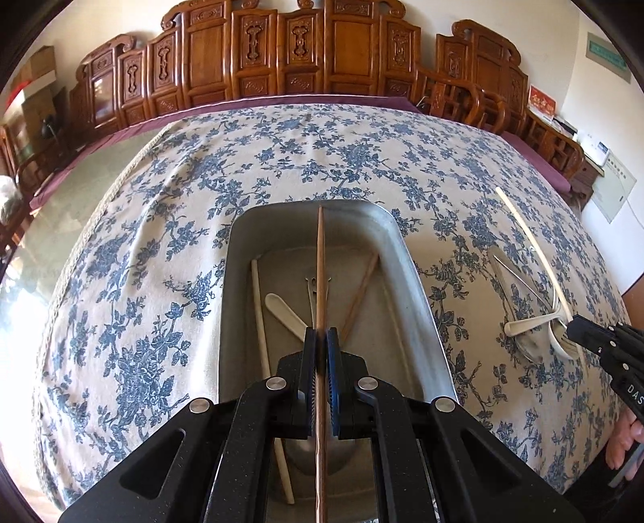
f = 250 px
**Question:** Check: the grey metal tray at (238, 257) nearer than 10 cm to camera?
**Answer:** no

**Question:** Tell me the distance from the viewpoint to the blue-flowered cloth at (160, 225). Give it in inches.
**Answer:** Somewhere near 9.8 in.

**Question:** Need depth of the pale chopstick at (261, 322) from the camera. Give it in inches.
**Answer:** 7.1 in from the camera.

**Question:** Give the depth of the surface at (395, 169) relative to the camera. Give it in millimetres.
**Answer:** Roughly 325 mm from the viewpoint.

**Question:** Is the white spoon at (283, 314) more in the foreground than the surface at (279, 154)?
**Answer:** yes

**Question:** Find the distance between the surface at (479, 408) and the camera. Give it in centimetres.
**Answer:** Close to 14.6 cm.

